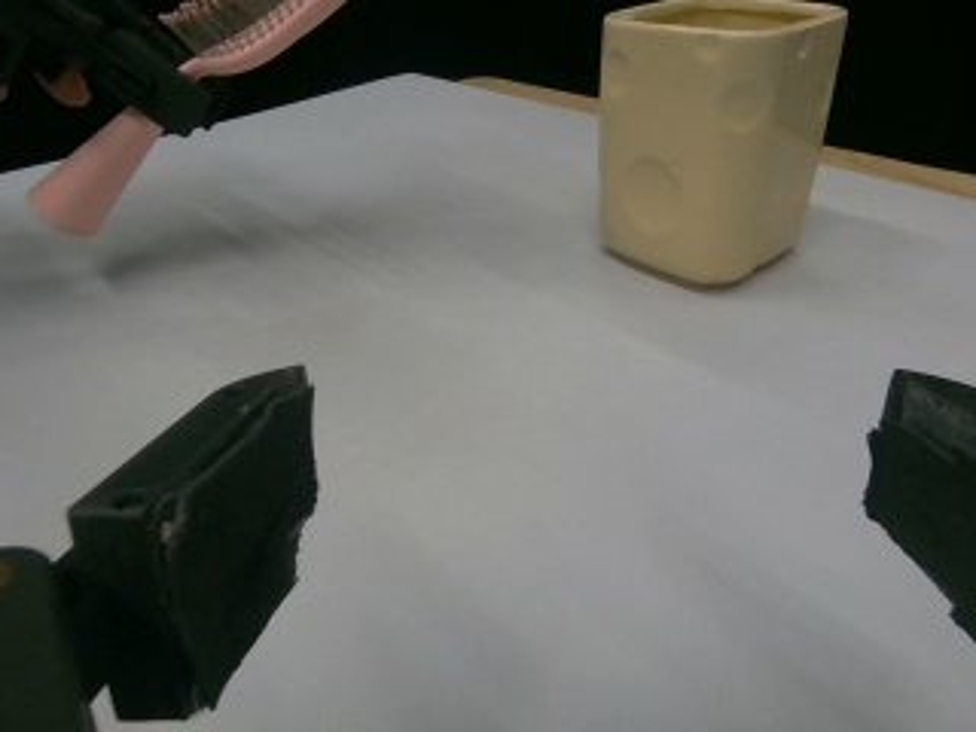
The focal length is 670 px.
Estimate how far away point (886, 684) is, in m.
0.16
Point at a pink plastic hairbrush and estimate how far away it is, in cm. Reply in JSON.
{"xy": [236, 32], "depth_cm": 27.4}
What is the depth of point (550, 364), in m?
0.27
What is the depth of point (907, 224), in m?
0.35
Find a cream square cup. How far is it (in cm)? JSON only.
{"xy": [721, 68], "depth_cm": 24.4}
